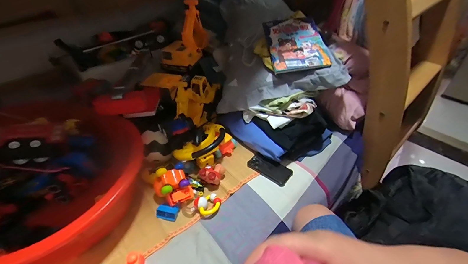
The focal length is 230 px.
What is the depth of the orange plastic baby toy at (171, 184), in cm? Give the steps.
Endpoints: (153, 187), (192, 188)
Actual span ~ 11.7 cm
Apparent span = sqrt((192 - 153)**2 + (188 - 187)**2) = 39 px
Depth = focal length * actual span / apparent span = 230 * 11.7 / 39 = 69.0 cm
